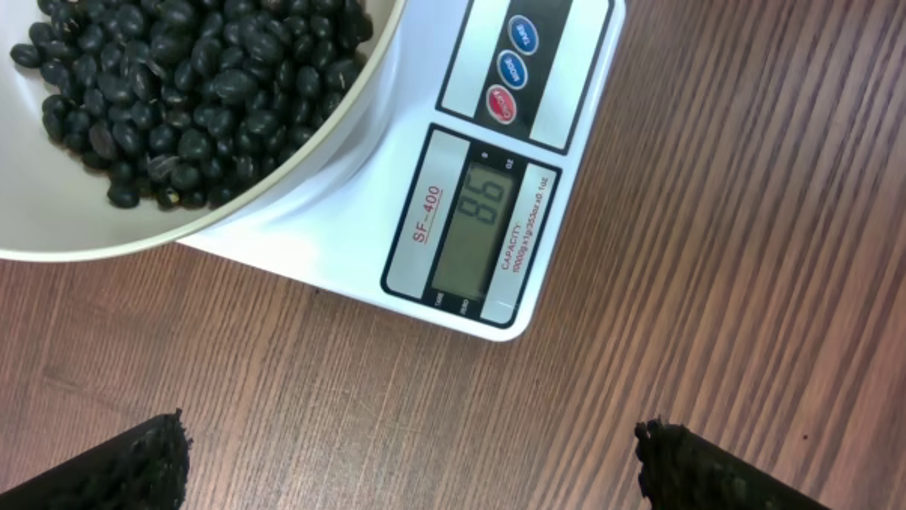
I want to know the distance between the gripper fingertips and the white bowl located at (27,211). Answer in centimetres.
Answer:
I'd put it at 13.1 cm.
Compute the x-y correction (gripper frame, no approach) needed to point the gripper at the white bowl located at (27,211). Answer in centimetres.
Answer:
Go 11.3 cm left and 2.7 cm up.
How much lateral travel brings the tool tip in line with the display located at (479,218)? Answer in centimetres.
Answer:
That's 2.1 cm right.
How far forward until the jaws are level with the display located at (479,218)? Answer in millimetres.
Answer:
111 mm ahead.
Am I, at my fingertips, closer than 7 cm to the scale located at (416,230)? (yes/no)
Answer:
no
